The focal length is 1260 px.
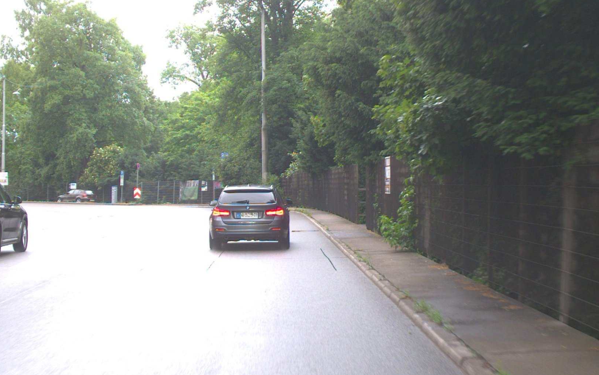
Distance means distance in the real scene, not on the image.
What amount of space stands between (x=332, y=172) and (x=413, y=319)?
46525mm

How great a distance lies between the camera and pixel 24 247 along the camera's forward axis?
27.2 m

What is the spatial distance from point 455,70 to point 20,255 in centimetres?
1493

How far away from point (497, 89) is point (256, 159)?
6830 cm

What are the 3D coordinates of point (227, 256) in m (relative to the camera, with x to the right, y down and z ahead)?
(-1.44, 1.37, 25.41)

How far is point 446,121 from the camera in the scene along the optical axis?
14587 millimetres

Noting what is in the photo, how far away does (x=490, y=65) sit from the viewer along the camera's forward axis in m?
14.5

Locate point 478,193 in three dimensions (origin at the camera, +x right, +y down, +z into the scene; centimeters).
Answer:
(250, 8, 1769)

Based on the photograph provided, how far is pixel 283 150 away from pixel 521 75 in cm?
6549

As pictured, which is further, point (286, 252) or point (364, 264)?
point (286, 252)

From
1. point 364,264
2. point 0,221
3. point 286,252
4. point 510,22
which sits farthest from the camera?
point 286,252

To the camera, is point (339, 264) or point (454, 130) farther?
point (339, 264)

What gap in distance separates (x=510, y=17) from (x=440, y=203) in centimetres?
1079

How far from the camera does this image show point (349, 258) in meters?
24.1

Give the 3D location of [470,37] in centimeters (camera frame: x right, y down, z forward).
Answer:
(164, -143, 1209)

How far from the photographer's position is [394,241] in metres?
27.9

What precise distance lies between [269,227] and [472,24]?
50.5ft

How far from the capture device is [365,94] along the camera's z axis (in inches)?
1236

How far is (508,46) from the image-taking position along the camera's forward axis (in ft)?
39.2

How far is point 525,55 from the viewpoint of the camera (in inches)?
470

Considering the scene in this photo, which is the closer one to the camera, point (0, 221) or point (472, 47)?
point (472, 47)

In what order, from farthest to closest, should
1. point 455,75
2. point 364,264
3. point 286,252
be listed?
point 286,252
point 364,264
point 455,75

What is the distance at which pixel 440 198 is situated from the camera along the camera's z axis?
2202 centimetres
